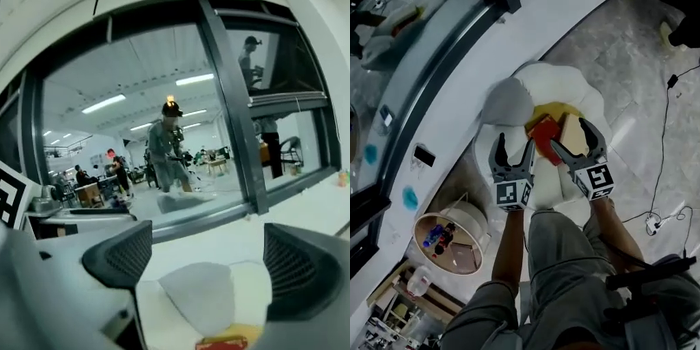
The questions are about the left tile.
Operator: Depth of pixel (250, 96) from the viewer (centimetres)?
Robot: About 59.7 centimetres
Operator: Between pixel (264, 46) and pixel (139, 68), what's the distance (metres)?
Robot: About 2.543 metres
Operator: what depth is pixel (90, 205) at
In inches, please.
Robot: About 146.7 inches
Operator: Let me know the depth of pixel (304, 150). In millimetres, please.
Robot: About 921 millimetres
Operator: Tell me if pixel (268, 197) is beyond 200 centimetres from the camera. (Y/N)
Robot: N
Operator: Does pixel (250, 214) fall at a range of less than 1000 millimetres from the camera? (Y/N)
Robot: Y
